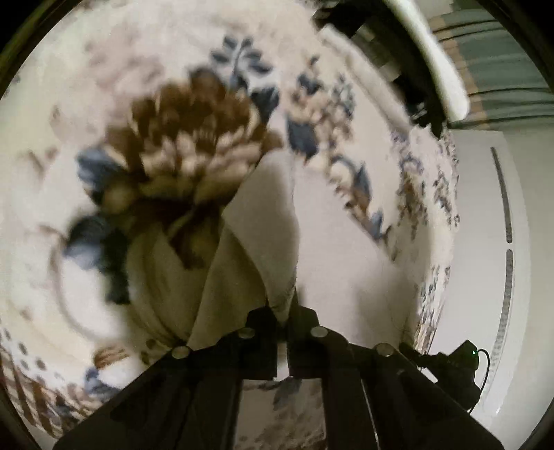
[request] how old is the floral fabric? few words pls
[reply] Can't tell from a photo.
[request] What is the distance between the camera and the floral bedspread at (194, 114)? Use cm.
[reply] 13.9 cm.
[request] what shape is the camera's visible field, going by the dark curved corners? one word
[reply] Round
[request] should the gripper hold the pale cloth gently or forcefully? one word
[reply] Gently
